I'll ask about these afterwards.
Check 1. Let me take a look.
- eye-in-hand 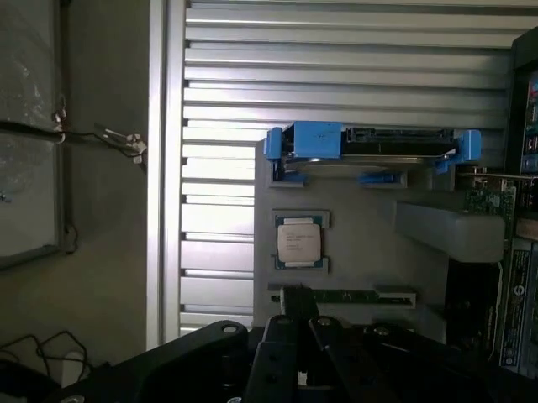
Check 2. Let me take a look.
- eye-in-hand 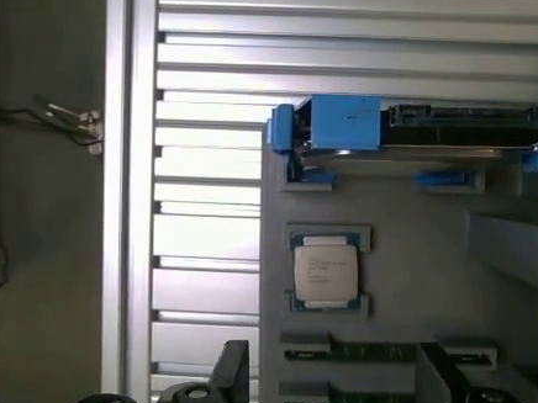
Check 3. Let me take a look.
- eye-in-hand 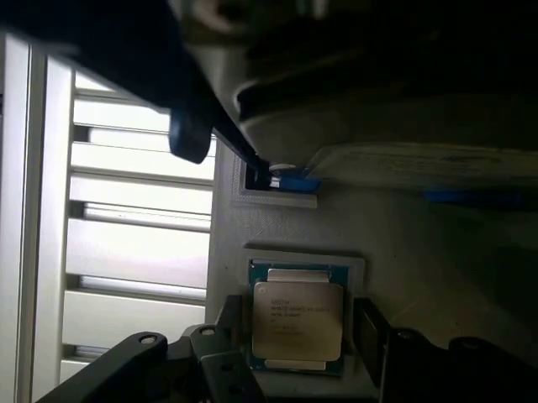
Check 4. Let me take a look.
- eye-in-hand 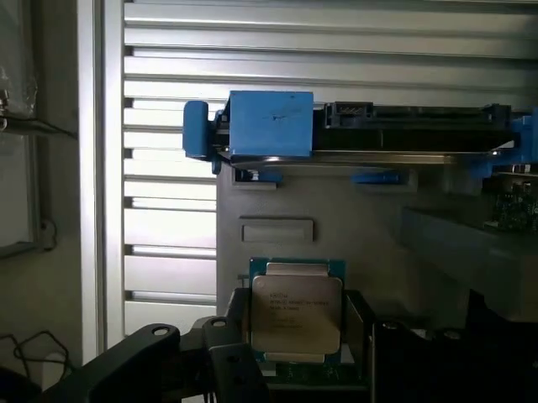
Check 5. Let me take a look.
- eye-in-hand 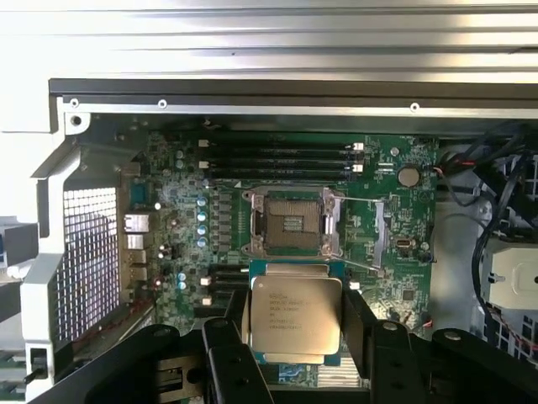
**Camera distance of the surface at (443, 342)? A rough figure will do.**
10 centimeters

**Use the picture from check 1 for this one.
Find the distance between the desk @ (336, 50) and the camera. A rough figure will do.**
33 centimeters

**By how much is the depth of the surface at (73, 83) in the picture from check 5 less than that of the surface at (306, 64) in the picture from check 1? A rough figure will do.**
15 centimeters

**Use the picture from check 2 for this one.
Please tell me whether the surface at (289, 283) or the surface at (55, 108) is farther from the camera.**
The surface at (55, 108)

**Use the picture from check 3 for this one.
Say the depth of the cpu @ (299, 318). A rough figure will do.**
15 centimeters

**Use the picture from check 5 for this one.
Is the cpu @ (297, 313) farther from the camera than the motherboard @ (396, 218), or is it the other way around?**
The motherboard

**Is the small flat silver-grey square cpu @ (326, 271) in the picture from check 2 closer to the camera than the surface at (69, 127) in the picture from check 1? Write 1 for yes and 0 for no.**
1

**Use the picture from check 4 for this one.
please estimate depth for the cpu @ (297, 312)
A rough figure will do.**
15 centimeters

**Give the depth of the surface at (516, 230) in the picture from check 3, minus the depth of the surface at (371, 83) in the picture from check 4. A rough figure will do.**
-10 centimeters

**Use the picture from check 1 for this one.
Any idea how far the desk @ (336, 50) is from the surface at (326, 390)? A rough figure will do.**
33 centimeters

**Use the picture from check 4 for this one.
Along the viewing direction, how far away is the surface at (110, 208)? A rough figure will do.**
27 centimeters

